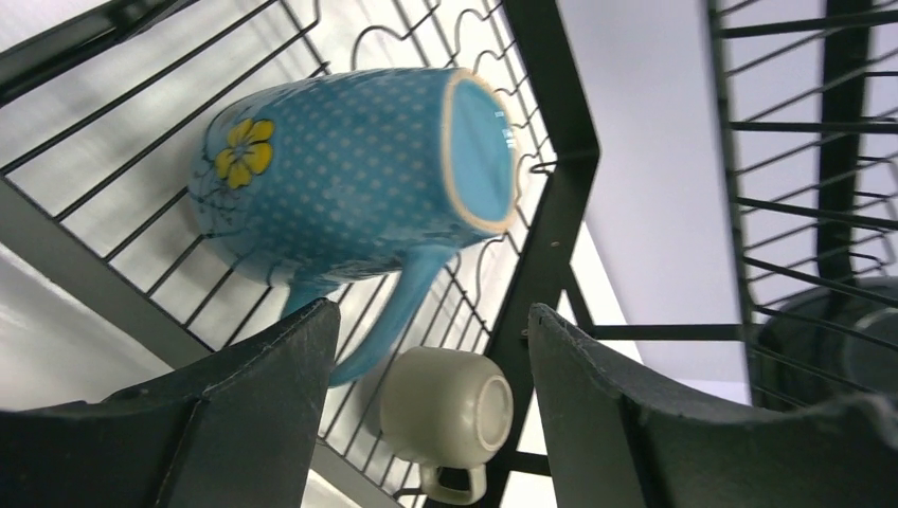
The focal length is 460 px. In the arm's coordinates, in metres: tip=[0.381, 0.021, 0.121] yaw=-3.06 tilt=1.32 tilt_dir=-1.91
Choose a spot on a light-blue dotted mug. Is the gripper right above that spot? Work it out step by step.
Light-blue dotted mug: at (354, 182)
Spot straight below the gripper: (398, 313)
Offset right in the picture: about -0.025 m
Offset up in the picture: about 0.038 m
Picture right, in the arm's axes = (cos(yaw), sin(yaw)) = (cos(-3.06), sin(-3.06)) = (-0.997, -0.082)
Picture up, in the arm's axes = (-sin(yaw), cos(yaw)) = (0.082, -0.997)
Move = offset right * picture right + offset up * picture up = -0.025 * (-0.997, -0.082) + 0.038 * (0.082, -0.997) = (0.028, -0.036) m
Target = tip + move = (0.381, 0.021) + (0.028, -0.036) = (0.409, -0.015) m
Length of the move = sqrt(0.028^2 + (-0.036)^2) = 0.046 m
Lined up (within 0.02 m)? 0.046 >= 0.02, so no
